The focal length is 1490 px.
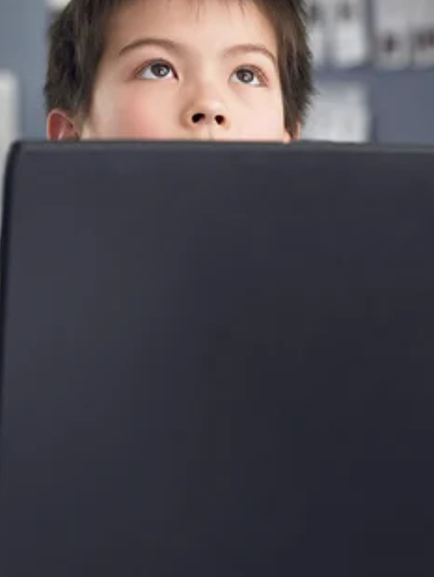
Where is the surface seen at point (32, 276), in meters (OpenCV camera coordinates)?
(-0.07, 0.00, 0.60)

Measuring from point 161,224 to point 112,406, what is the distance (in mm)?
79

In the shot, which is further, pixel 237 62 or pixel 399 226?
pixel 237 62

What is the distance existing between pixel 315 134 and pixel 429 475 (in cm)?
363

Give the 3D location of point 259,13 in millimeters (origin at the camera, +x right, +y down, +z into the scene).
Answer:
(31, -197, 1060)

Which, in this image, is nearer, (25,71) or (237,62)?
(237,62)

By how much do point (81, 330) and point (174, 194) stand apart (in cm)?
7

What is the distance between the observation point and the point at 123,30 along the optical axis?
40.5 inches

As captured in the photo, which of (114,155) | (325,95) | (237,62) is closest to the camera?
(114,155)

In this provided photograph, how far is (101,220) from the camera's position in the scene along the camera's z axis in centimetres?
61

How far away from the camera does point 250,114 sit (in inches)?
38.2

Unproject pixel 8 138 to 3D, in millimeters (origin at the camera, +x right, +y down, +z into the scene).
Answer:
(-635, -456, 4511)

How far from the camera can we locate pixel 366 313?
652mm

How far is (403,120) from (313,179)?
3571 millimetres

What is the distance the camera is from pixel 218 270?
0.63 m

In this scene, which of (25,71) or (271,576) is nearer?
(271,576)

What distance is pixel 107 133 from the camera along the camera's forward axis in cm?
101

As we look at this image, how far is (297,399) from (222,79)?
384 millimetres

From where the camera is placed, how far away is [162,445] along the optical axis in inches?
25.1

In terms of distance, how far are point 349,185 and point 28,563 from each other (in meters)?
0.21

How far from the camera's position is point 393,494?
677 mm

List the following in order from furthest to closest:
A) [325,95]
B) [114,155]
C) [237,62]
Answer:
[325,95] > [237,62] > [114,155]

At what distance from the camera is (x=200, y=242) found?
2.04 ft
